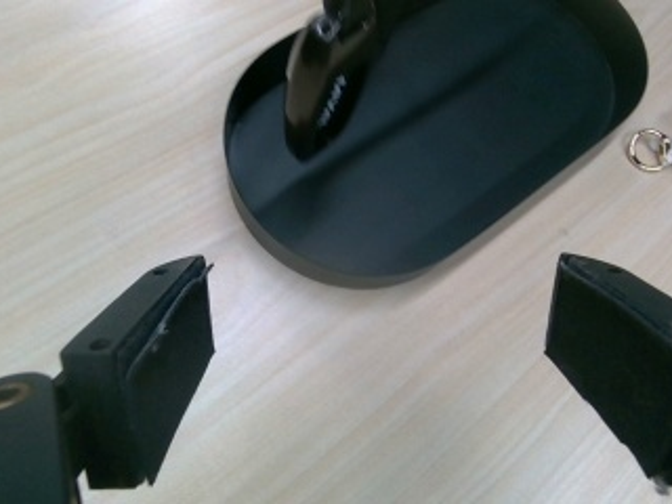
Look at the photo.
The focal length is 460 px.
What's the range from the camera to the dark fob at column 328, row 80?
19.0 cm
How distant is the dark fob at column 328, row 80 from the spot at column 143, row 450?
16.1 cm
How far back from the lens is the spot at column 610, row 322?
7.9 cm
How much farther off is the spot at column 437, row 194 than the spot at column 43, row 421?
21.5 cm
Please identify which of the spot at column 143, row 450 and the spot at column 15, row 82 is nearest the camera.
The spot at column 143, row 450
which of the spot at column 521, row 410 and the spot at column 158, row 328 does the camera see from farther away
The spot at column 521, row 410
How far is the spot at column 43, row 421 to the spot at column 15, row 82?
26.9 cm
